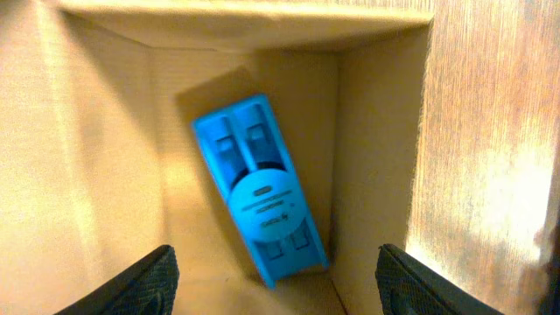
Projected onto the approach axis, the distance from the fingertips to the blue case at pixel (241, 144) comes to 9.9 cm.
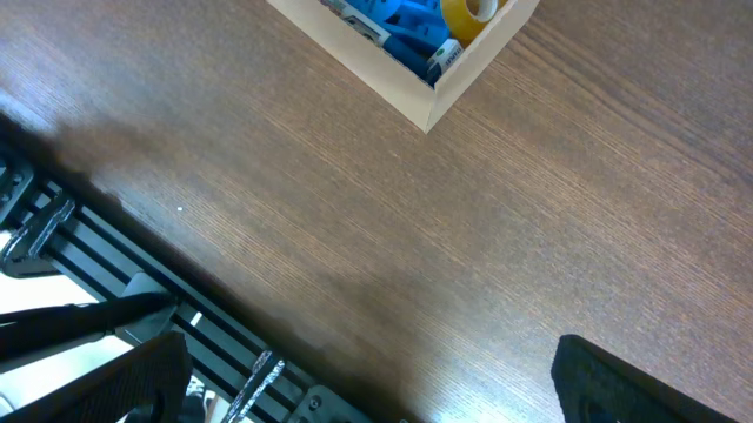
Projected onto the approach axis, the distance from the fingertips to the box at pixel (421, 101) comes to 19.7 cm.
